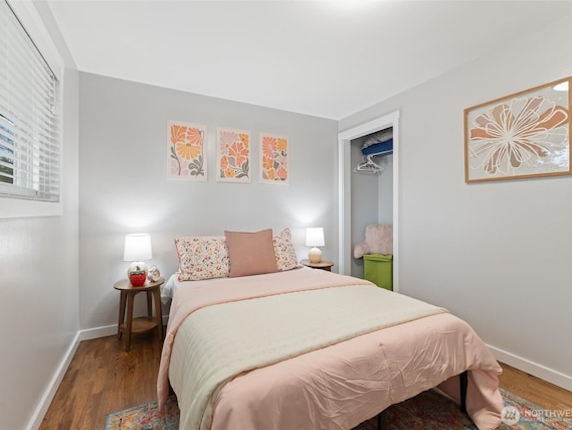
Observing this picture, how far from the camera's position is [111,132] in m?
2.58

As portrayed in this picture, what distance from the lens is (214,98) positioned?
310 centimetres

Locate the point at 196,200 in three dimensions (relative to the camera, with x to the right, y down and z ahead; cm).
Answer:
(-101, -16, 301)

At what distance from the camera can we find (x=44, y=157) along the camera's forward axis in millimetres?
1710

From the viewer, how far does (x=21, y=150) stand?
139 centimetres

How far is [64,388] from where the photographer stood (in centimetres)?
178

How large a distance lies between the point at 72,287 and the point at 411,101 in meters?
3.74

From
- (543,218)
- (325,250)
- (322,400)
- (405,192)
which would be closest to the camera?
(322,400)

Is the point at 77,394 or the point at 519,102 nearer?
the point at 77,394

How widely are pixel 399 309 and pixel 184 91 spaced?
2910 millimetres

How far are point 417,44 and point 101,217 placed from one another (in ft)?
10.4

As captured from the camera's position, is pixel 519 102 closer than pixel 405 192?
Yes

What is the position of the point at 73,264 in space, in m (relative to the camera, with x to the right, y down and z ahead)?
(-1.87, 0.43, 2.30)

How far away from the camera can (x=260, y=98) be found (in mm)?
3169

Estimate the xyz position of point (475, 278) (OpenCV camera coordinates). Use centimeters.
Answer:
(165, 55, 248)

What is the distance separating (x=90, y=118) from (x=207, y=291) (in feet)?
6.66

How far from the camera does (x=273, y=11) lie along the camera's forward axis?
71.1 inches

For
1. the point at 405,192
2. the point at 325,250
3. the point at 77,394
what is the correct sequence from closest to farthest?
1. the point at 77,394
2. the point at 405,192
3. the point at 325,250

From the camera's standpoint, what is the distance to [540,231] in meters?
2.11

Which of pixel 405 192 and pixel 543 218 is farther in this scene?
pixel 405 192

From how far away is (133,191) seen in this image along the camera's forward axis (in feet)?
8.81

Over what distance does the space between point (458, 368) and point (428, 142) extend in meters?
2.08

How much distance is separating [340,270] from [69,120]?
3456mm
